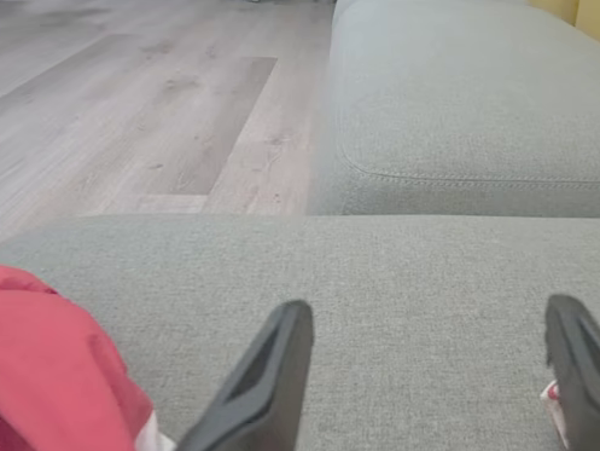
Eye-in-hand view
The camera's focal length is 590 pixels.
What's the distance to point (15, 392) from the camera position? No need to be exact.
About 22 cm
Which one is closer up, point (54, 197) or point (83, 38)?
Point (54, 197)
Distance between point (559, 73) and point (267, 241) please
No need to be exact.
About 60 cm
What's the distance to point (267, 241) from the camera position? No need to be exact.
About 41 cm
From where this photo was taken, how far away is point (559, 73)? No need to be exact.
About 81 cm
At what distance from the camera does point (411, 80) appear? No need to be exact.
About 79 cm
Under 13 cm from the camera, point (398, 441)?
No
